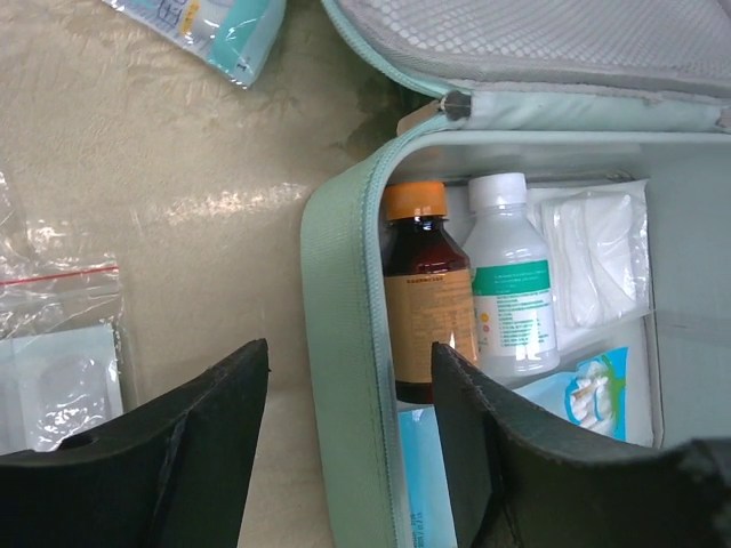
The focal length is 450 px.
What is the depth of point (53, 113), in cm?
17.8
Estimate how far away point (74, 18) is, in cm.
18.1
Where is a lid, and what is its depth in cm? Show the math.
Position in the image: (419, 199)
Opposite edges: (413, 181), (416, 216)
Size in pixels = √((416 - 413)² + (216 - 181)²) = 35 px
Real size ≈ 1.6 cm
Depth = focal length × real size / size in pixels = 450 × 1.6 / 35 = 20.6 cm
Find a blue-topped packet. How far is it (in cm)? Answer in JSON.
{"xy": [587, 396], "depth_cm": 26.9}
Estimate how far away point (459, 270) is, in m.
0.197
